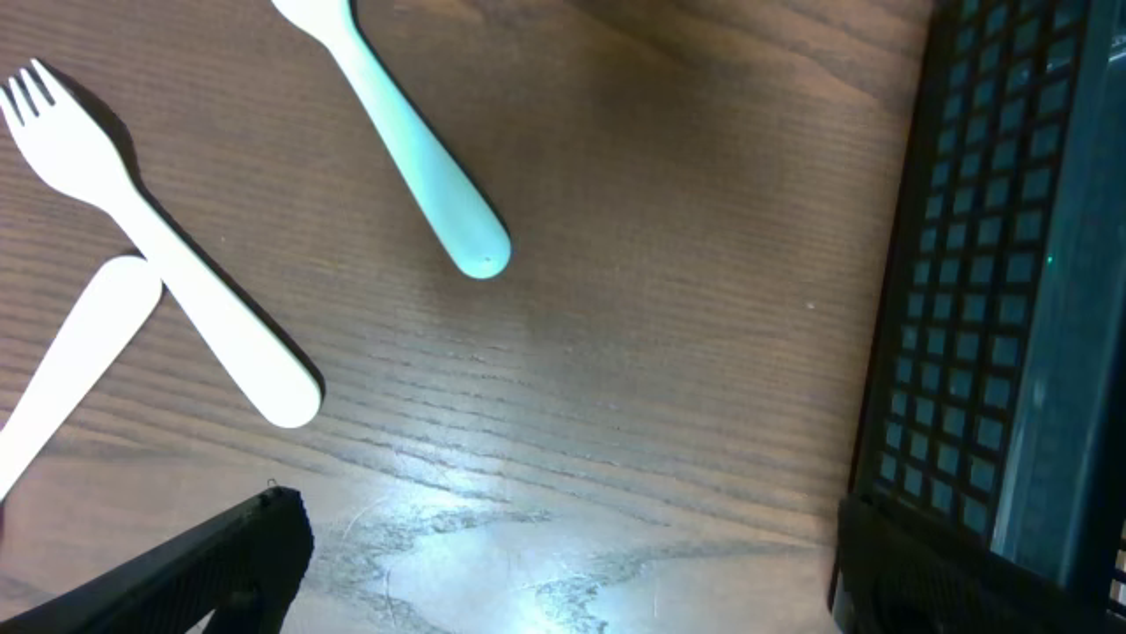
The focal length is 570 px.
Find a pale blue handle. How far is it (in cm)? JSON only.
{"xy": [470, 231], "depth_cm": 21.4}
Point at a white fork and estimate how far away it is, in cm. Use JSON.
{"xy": [64, 143], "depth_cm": 19.9}
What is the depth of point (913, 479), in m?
0.196
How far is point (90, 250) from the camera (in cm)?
20.8
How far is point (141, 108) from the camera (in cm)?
20.7
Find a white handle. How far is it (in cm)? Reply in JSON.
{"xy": [115, 305], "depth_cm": 20.7}
